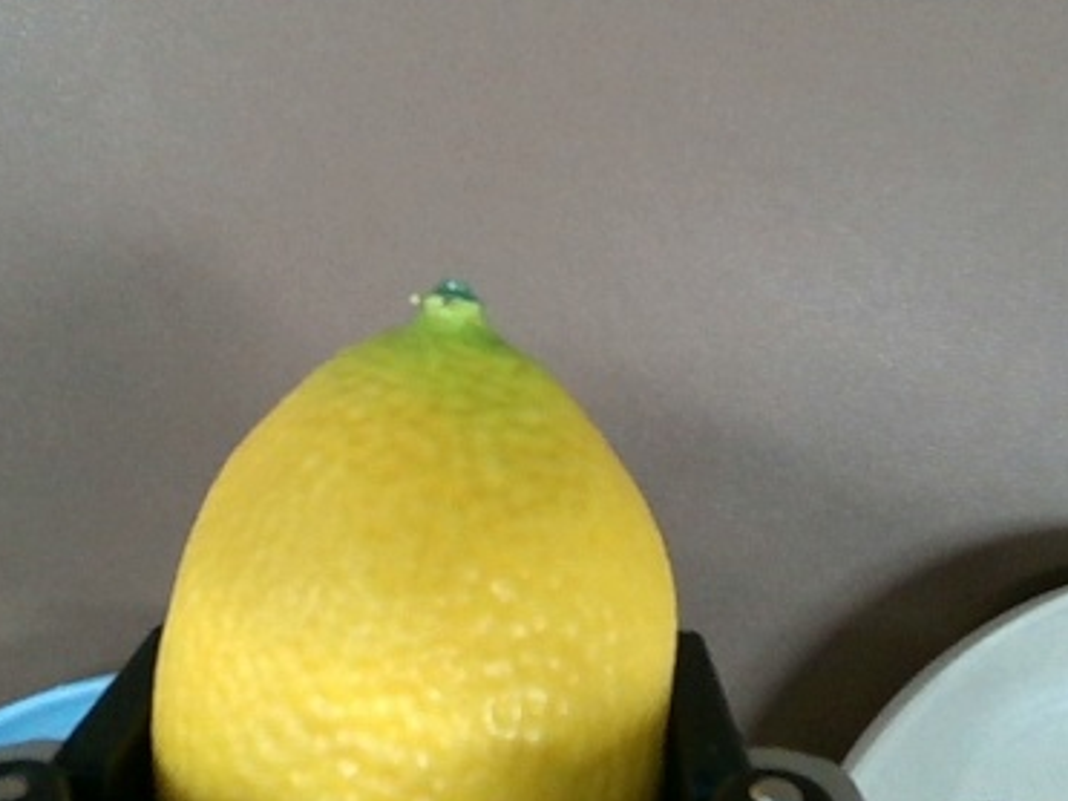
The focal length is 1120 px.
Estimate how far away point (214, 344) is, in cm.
24.9
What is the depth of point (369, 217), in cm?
25.2
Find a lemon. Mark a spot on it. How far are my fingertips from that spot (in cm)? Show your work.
Where the fingertips would meet: pixel (425, 714), depth ≈ 16.4 cm
Lemon: pixel (413, 655), depth ≈ 10.6 cm
Forward = object depth - fingertip depth = 10.6 - 16.4 = -5.8 cm
Right of the fingertips ≈ 0.2 cm
Down from the fingertips ≈ -2.8 cm
Total distance = √(forward² + right² + down²) = √((-5.8)² + 0.2² + (-2.8)²) = 6.4 cm
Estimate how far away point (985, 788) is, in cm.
26.9
